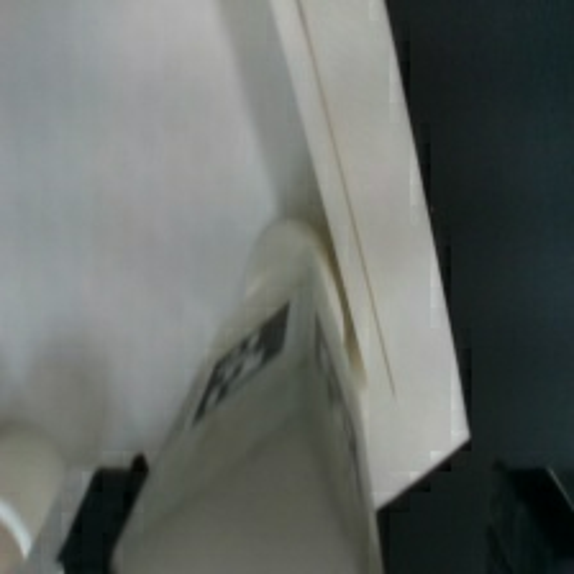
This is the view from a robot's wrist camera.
### What is the depth value of the slab at x=129, y=180, in centimetres?
14.3 centimeters.

### I need to know which of point x=75, y=426 and point x=406, y=290 is farther from the camera.
Point x=75, y=426.

### what is distance of point x=16, y=454 to the camera
(Unit: centimetres)
15.1 centimeters.

### Could you estimate how far point x=503, y=365 is from the camera, in centimetres?
16.7 centimeters.

### what is distance of point x=180, y=247 to the camera
(Unit: centimetres)
14.8 centimeters.

### If I'm looking through this camera, how far away is point x=96, y=224, in centimetres?
14.5 centimeters.

### Has point x=242, y=103 got more than 19 centimeters of space between it and the camera?
No.

